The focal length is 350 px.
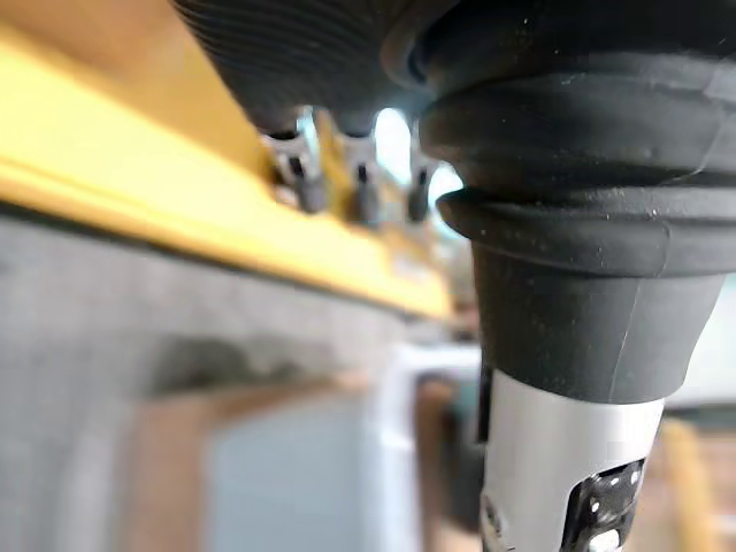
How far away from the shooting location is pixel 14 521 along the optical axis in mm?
403

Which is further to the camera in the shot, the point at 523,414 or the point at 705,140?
the point at 523,414

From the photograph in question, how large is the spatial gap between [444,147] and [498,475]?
85 millimetres

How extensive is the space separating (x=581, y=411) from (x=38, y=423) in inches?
24.81

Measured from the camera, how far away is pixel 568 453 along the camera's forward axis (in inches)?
2.88

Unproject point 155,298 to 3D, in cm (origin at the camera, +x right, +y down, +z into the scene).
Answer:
(-39.5, 2.2, 61.5)

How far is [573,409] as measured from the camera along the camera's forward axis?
69 mm

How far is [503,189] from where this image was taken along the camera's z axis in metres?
0.062

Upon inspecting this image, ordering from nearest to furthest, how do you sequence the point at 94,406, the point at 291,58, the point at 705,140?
the point at 705,140 < the point at 291,58 < the point at 94,406

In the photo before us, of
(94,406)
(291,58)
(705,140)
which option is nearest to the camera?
(705,140)

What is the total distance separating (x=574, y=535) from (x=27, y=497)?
61.4cm

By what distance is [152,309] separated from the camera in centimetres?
60.5

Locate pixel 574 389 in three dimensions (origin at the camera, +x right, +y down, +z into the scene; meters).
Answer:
(0.038, 0.020, 0.067)

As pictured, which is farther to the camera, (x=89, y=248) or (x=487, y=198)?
(x=89, y=248)

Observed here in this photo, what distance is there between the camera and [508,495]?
3.61 inches

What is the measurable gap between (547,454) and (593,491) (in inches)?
0.43

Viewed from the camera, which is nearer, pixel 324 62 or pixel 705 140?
pixel 705 140

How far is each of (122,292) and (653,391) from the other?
689 millimetres

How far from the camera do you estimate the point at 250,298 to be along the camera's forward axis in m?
0.807

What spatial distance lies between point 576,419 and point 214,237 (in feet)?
1.712

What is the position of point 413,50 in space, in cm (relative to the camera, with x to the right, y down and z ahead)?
(0.7, -4.4, 6.5)

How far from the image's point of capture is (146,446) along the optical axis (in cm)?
52.4

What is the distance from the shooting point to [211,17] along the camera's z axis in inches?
2.50
